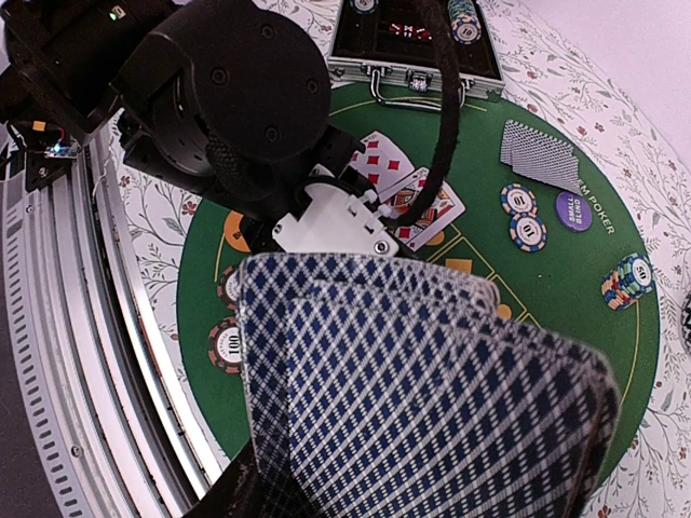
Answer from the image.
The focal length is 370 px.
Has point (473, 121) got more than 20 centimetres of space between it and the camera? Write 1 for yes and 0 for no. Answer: 1
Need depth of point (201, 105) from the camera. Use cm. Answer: 10.1
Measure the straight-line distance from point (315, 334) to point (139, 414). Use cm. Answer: 27.5
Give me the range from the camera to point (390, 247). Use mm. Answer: 179
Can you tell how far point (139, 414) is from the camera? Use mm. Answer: 252
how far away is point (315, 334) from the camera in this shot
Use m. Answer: 0.066
